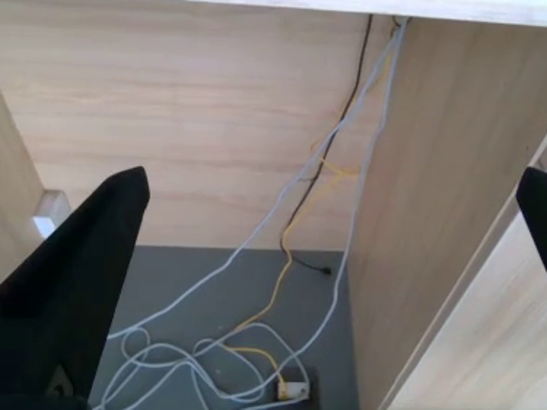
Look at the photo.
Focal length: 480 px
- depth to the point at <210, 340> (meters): 1.168
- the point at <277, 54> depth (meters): 0.892
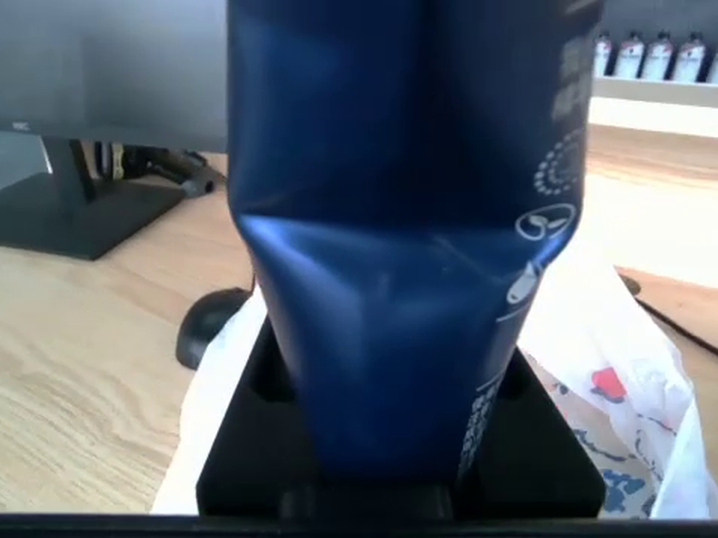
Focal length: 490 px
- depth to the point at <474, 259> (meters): 0.051
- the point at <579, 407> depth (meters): 0.321
